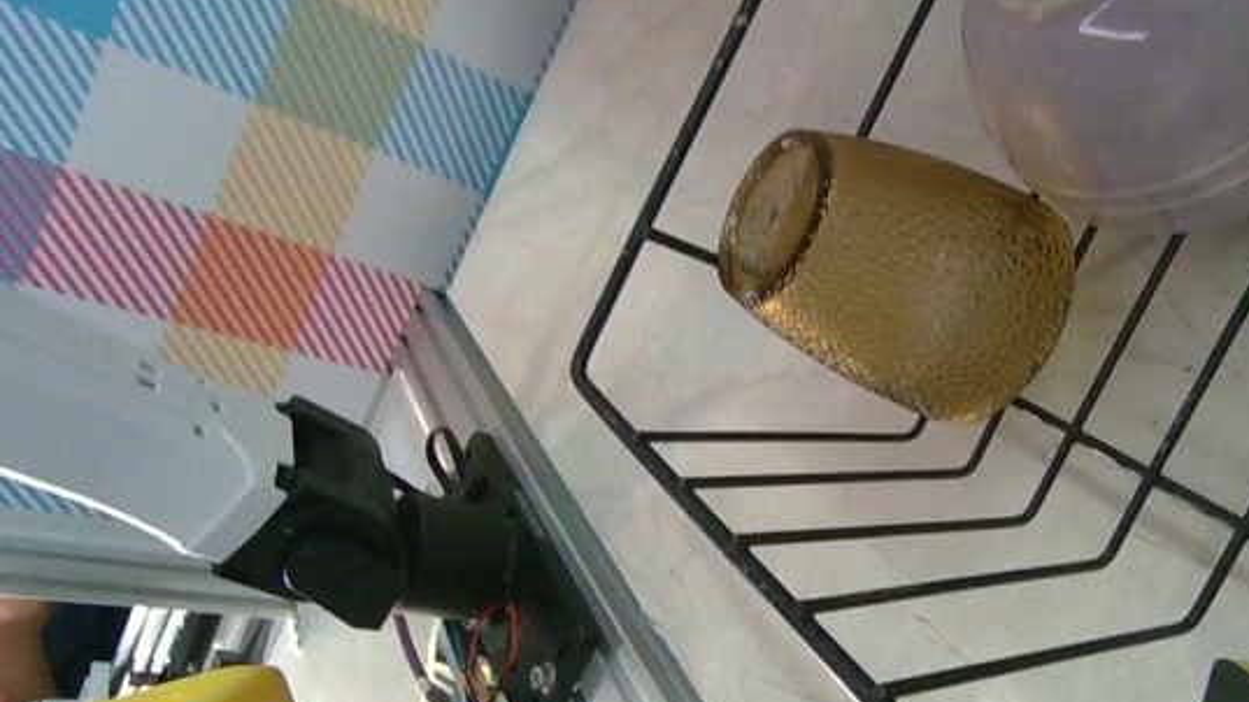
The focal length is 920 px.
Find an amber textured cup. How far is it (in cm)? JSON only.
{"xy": [905, 273], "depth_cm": 22.9}
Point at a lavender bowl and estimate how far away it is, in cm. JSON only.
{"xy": [1198, 5], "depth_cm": 18.9}
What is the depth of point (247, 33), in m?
0.605
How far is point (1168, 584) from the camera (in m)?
0.240
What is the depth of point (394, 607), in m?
0.438
